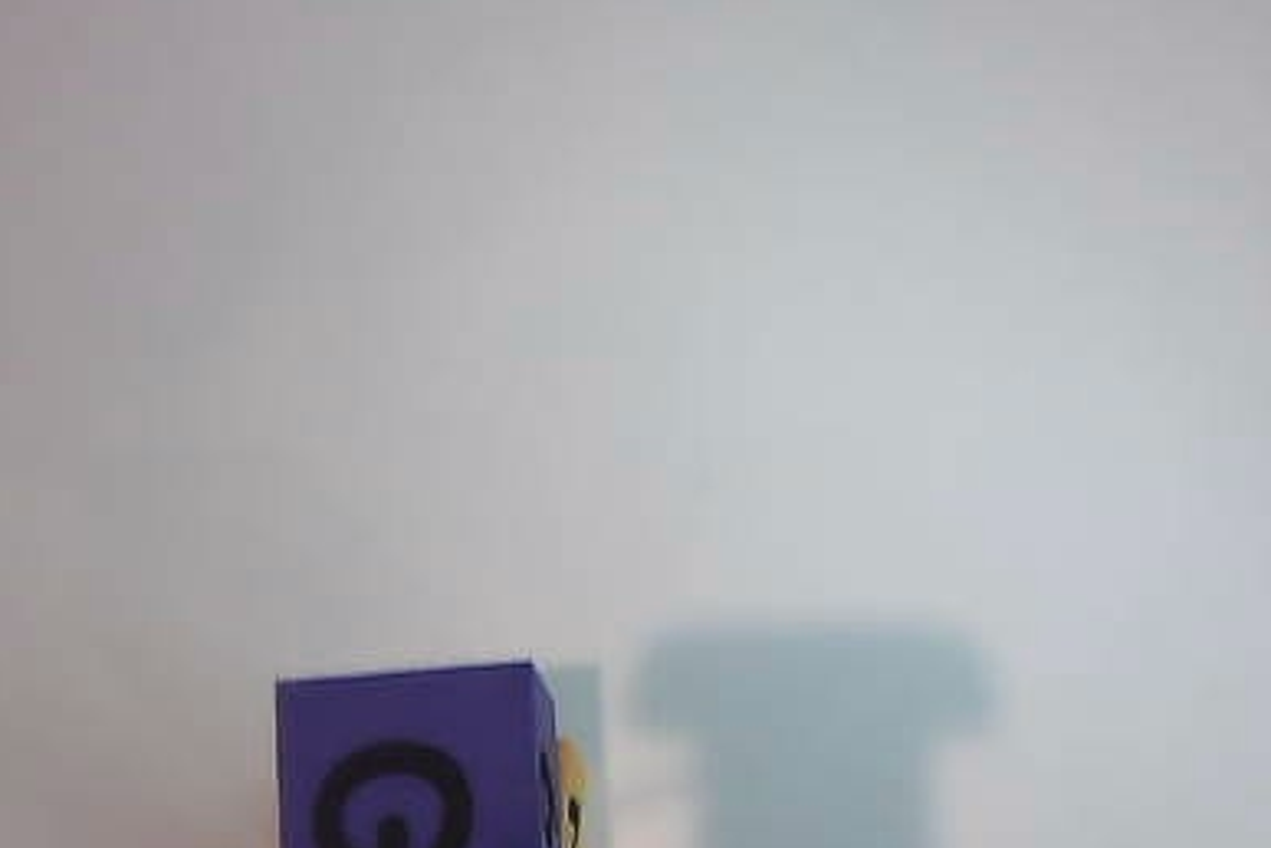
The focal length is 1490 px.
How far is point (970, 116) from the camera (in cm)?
45.0
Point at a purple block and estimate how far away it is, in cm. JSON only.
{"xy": [418, 777], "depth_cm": 29.7}
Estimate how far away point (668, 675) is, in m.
0.407
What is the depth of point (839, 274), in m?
0.436
